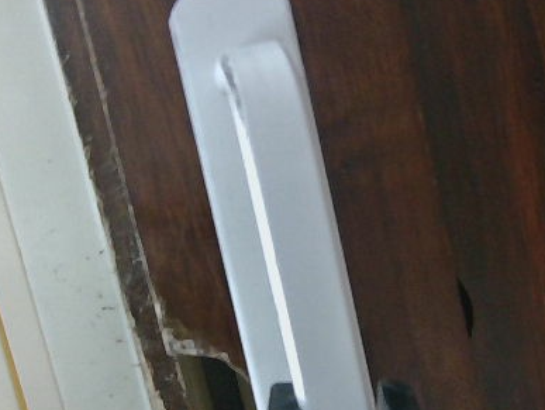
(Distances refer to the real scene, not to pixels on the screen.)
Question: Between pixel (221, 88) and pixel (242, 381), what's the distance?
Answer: 102 mm.

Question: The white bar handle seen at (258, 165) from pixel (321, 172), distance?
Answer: 14 mm.

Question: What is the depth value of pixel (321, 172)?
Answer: 141 mm.

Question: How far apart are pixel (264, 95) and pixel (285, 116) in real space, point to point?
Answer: 6 mm.

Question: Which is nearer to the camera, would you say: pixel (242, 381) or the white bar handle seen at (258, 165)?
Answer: The white bar handle seen at (258, 165).

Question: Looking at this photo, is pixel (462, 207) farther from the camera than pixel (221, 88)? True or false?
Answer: True.

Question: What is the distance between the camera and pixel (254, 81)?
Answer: 140 mm.

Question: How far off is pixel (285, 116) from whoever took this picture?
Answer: 140 mm.

